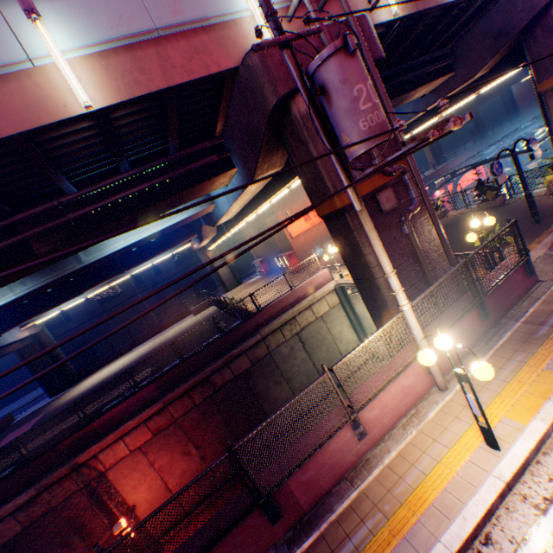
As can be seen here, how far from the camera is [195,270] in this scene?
104 inches

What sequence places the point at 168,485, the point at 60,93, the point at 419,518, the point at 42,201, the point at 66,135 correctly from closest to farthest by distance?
the point at 419,518, the point at 60,93, the point at 66,135, the point at 42,201, the point at 168,485

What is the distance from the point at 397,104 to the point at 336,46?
14.6 meters

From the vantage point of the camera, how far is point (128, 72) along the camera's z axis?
21.0ft

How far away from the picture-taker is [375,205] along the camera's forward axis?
803 cm

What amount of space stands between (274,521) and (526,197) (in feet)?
46.5

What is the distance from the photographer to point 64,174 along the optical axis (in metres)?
8.16

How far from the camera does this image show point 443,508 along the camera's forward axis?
14.6 ft

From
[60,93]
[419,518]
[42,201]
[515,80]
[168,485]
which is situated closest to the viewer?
[419,518]

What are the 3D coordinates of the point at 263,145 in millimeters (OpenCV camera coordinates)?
(-408, -3991, 8430)

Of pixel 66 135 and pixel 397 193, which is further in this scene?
pixel 397 193

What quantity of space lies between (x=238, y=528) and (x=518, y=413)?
5598 millimetres

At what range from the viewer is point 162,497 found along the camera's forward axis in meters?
14.2

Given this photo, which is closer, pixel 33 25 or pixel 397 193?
pixel 33 25

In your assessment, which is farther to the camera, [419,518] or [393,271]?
[393,271]

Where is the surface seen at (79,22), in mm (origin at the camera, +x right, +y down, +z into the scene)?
(-4291, -5554, 6035)

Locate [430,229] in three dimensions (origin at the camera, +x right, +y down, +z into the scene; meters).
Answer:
(4.91, -1.50, 8.80)

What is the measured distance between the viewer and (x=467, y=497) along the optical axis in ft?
14.6

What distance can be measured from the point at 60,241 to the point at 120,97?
16.5 ft

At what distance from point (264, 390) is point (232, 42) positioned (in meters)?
15.7

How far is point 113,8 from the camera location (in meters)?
6.27

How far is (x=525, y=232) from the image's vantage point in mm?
11242

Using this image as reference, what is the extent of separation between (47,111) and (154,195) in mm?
3982
